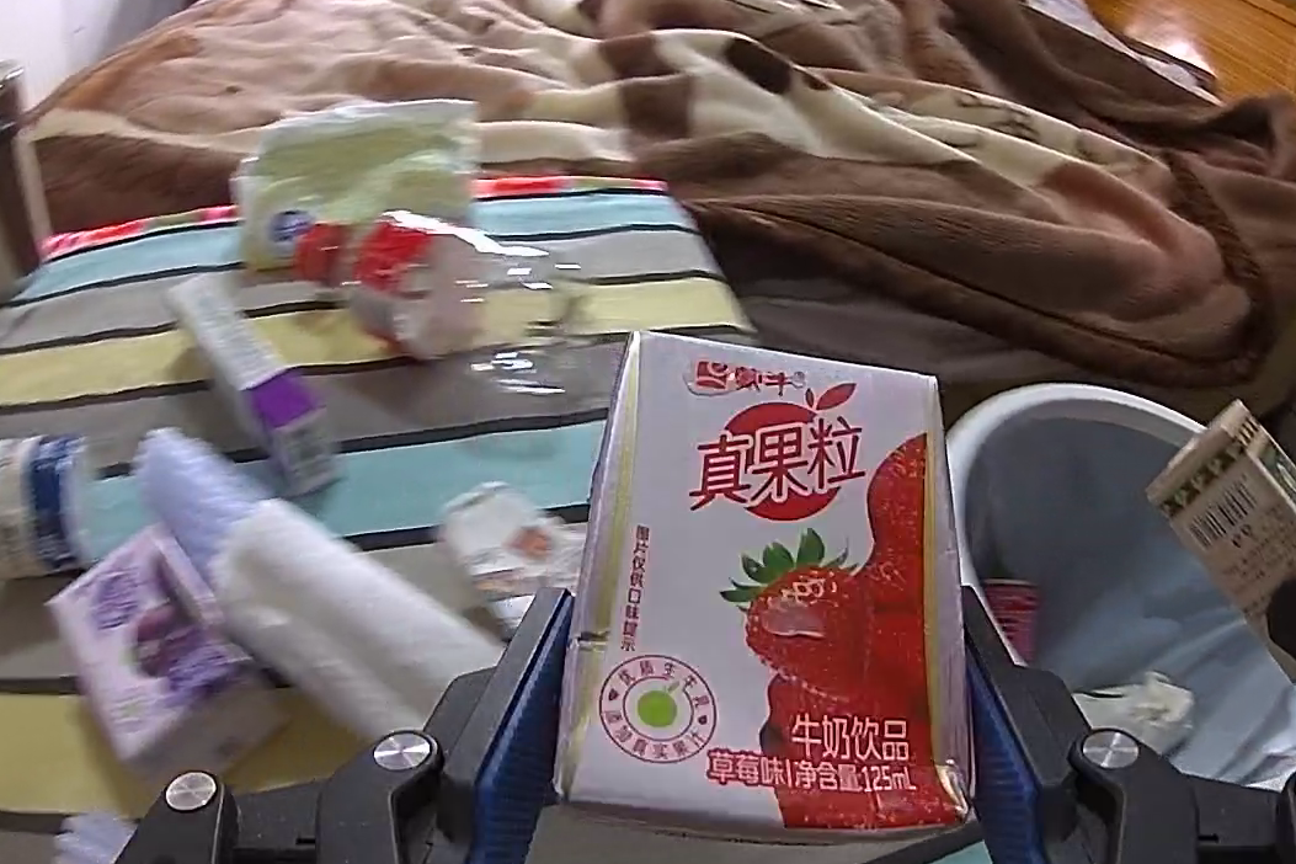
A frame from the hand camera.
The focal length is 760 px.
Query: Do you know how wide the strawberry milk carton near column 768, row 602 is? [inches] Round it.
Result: 2
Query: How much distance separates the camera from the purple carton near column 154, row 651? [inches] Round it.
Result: 6
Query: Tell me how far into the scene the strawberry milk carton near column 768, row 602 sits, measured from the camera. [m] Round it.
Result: 0.09
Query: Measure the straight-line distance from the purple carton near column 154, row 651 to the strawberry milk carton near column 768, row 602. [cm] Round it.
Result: 19
